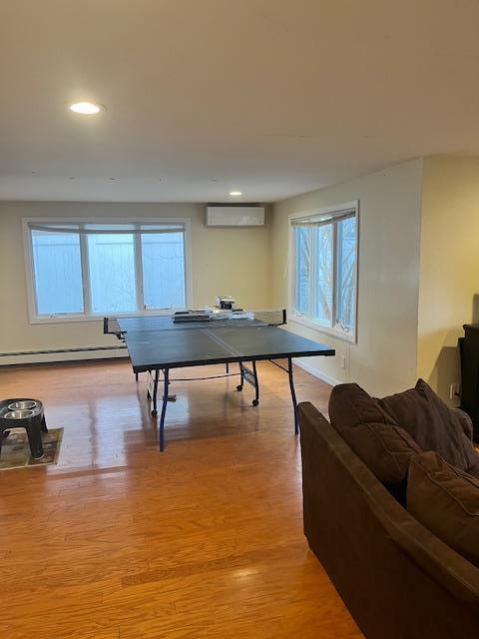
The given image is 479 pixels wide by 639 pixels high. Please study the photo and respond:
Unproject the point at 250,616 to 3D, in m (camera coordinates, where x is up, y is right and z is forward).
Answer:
(-1.24, 0.05, 1.90)

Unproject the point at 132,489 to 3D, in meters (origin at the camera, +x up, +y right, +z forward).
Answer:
(-1.10, -0.70, 2.96)

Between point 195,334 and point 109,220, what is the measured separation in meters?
2.97

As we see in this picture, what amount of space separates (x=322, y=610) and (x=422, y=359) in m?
2.30

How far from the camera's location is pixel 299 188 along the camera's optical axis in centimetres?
521

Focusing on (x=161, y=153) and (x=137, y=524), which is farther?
(x=161, y=153)

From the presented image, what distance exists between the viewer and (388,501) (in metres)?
1.45

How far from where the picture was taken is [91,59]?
5.70 ft

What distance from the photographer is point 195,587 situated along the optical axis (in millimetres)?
2066

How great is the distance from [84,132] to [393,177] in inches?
99.9

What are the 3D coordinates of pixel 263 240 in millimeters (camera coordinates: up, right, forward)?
(1215, 374, 6988)

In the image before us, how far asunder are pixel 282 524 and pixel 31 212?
5.35 meters

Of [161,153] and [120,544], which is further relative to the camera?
[161,153]

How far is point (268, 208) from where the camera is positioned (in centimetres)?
691

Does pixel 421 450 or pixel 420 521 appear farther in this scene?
pixel 421 450

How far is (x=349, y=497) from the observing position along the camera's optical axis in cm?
167

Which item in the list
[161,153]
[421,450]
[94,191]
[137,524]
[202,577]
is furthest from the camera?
[94,191]

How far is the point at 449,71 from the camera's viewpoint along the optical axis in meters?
1.88

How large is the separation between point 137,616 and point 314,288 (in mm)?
4370

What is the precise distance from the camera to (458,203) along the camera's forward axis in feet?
11.9

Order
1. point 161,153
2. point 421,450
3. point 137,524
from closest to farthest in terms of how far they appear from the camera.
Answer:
point 421,450 < point 137,524 < point 161,153

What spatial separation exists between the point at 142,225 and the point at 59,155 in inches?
127

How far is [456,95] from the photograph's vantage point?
2.17m
